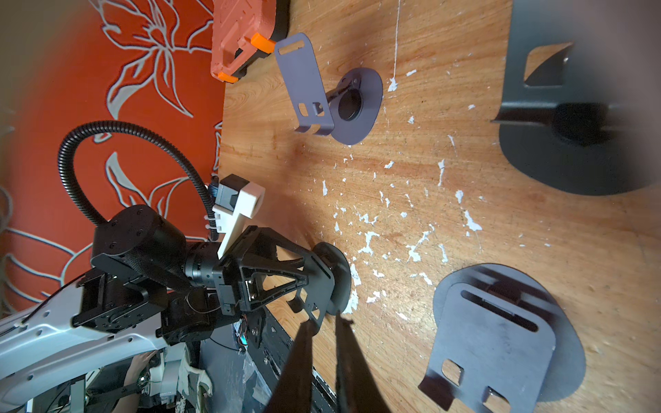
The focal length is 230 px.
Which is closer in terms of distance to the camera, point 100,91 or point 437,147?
point 437,147

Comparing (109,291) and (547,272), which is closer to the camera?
(547,272)

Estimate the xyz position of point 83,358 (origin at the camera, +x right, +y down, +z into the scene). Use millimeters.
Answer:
(-346, 211, 333)

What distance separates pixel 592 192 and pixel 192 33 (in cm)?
81.8

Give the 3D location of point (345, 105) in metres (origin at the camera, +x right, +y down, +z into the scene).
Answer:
(0.027, -0.108, 0.280)

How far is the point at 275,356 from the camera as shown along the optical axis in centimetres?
40.4

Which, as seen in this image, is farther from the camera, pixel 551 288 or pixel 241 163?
pixel 241 163

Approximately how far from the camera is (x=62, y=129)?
503 millimetres

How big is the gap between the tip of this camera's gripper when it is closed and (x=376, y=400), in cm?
3.9

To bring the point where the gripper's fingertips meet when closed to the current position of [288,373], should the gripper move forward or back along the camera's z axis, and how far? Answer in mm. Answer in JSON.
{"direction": "back", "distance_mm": 27}

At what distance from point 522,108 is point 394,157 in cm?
12.5

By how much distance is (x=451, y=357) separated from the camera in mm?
170

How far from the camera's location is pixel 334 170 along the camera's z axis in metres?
0.302

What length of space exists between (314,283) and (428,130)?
0.209 metres

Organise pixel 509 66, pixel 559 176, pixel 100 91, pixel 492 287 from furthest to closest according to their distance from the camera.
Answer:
pixel 100 91 > pixel 492 287 > pixel 559 176 > pixel 509 66

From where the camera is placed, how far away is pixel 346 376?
2.65 inches

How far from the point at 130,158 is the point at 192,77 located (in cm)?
25.7

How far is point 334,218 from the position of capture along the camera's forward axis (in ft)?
0.980

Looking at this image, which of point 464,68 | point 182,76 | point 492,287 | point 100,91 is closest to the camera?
point 492,287

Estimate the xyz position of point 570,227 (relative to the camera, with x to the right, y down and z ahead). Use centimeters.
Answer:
(15.1, 1.5, 14.1)

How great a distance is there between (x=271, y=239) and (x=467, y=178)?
216 mm

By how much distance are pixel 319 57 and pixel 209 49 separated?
494 millimetres

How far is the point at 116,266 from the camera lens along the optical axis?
0.242 metres

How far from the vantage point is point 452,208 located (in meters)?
0.192

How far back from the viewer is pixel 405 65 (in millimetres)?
229

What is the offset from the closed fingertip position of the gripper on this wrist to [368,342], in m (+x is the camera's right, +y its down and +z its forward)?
(0.049, 0.093, 0.157)

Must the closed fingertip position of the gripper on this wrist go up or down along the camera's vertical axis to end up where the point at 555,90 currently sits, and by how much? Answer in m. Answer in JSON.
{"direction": "up", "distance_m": 0.096}
